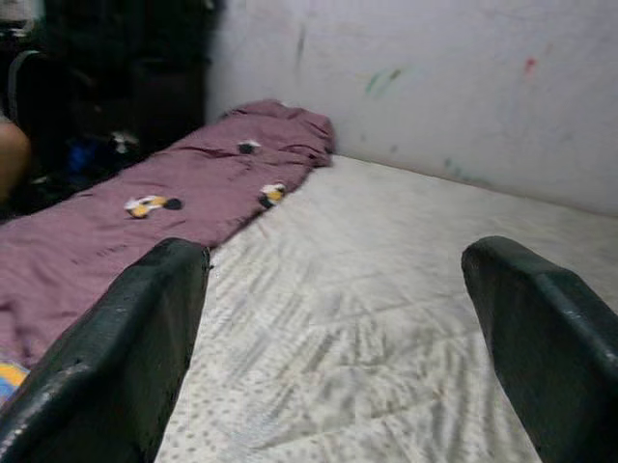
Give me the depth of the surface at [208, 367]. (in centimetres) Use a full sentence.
Relative to the camera, the surface at [208, 367] sits at a depth of 57.0 cm.

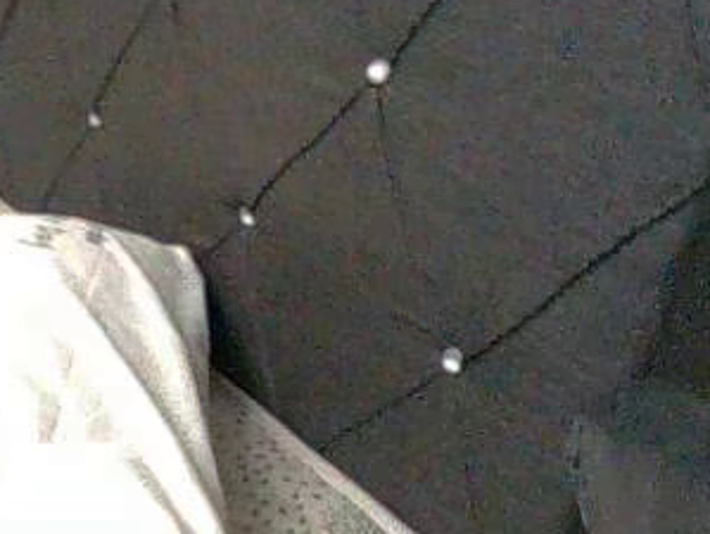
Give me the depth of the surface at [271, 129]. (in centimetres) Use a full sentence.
Relative to the camera, the surface at [271, 129] sits at a depth of 83.3 cm.

